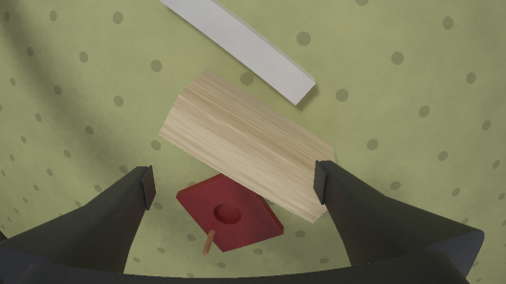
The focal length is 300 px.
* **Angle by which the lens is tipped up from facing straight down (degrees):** 29 degrees
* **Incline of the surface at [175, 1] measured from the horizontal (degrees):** 0 degrees
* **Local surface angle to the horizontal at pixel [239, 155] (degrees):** 0 degrees
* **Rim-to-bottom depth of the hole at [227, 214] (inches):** 0.3 inches
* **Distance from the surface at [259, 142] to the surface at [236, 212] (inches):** 4.9 inches
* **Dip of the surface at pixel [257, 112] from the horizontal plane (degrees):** 90 degrees
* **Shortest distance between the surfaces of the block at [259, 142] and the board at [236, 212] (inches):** 1.0 inches
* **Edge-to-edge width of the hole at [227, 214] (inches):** 1.0 inches
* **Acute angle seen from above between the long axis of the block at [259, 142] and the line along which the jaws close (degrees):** 32 degrees
